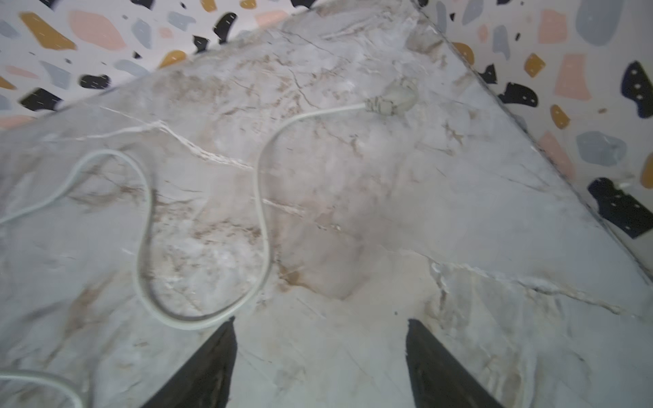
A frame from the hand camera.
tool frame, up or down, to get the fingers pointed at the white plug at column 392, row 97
Up.
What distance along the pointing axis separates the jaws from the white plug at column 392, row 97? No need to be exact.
8 in.
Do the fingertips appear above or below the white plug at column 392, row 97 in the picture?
Below.
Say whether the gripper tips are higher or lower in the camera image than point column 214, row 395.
Higher.
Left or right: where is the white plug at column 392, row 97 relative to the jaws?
Right.
